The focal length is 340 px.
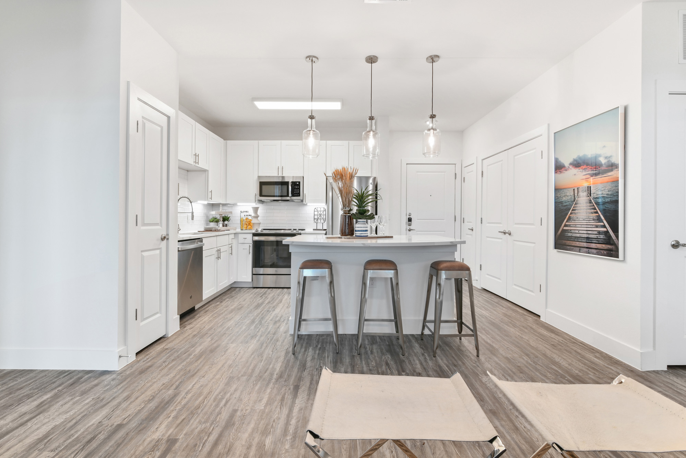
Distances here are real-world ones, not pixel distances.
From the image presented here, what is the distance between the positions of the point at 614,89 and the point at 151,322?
4.25 metres

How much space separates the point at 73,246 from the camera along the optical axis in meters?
2.47

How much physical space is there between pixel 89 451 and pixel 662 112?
4088mm

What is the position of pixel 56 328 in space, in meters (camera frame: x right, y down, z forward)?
(-2.06, 0.72, 2.48)

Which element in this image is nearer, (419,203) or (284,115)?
(284,115)

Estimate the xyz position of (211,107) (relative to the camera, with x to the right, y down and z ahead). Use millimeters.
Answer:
(-1928, -1775, 5043)

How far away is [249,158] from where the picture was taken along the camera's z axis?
5785 mm

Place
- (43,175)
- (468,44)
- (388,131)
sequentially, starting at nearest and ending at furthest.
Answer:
(43,175)
(468,44)
(388,131)

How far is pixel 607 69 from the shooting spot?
286cm

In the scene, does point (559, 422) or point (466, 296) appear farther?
point (466, 296)

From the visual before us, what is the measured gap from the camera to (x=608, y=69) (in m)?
2.85

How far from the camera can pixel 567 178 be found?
3.32 m

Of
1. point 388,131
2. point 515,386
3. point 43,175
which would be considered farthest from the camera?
point 388,131

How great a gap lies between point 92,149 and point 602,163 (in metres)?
3.97

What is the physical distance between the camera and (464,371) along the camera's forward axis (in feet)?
8.03

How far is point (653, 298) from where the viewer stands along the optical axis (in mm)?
2516

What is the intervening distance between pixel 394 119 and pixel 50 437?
529 cm

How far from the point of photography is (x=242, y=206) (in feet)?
20.0

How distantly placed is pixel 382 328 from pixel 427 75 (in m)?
2.79

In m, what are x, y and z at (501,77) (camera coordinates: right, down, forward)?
(1.79, -1.72, 3.91)

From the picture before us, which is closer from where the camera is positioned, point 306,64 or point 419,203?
point 306,64

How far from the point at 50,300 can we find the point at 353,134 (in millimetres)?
4814

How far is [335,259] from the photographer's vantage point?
3.18 meters
